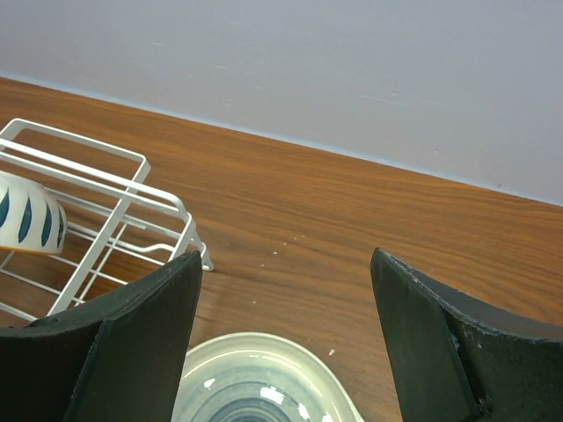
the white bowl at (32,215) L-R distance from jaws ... 181 mm to the left
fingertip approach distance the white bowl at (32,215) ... 73 mm
